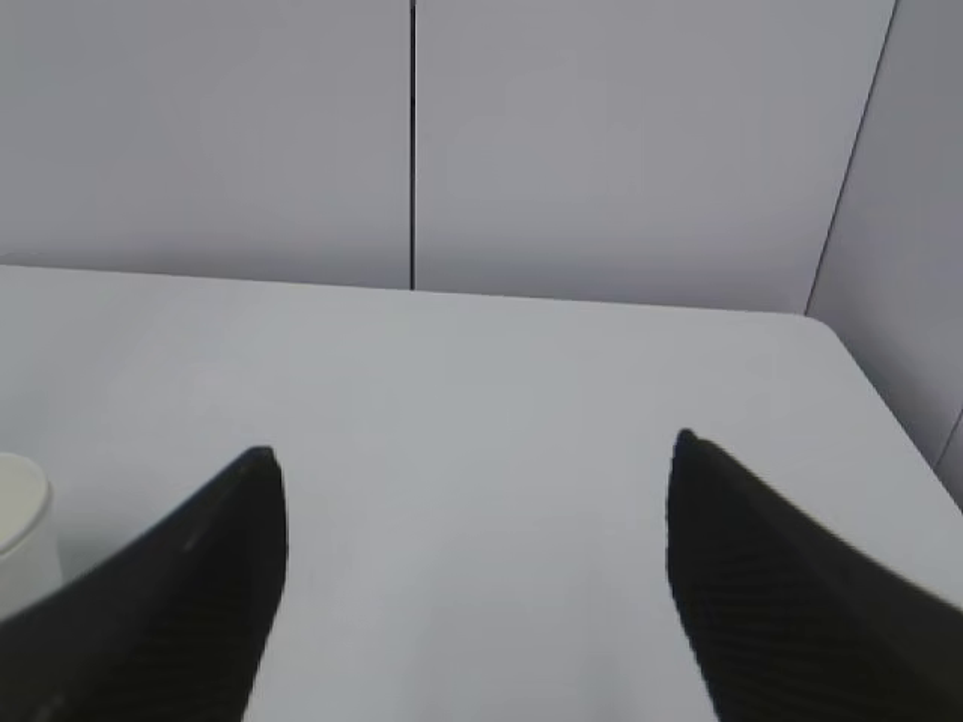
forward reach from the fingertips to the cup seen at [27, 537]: 14.5cm.
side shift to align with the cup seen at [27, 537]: 18.0cm left.
